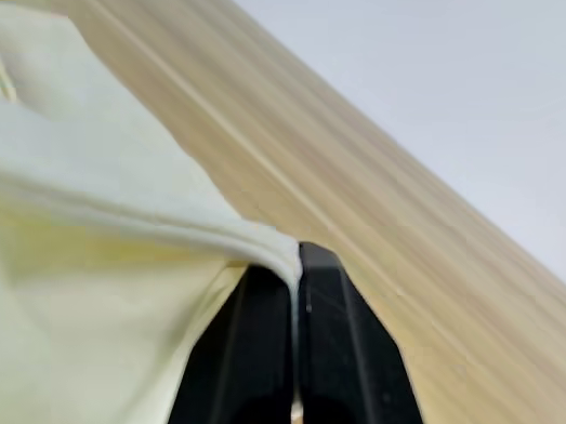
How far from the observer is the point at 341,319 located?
2.43 inches

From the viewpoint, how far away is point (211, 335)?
2.36 inches

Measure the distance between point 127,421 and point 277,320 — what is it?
0.451ft

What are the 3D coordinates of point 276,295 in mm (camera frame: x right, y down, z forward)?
(-1, 17, 65)

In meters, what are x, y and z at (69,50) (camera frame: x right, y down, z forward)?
(-0.166, -0.126, 0.253)

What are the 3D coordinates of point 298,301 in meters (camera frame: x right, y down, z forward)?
(0.003, 0.018, 0.067)

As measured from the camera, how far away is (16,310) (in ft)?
0.514

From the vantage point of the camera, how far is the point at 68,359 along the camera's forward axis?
153mm

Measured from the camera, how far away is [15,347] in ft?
0.491

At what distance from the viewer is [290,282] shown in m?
0.068

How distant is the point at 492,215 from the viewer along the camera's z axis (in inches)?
17.20

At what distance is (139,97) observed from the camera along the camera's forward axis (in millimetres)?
271

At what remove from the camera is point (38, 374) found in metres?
0.148
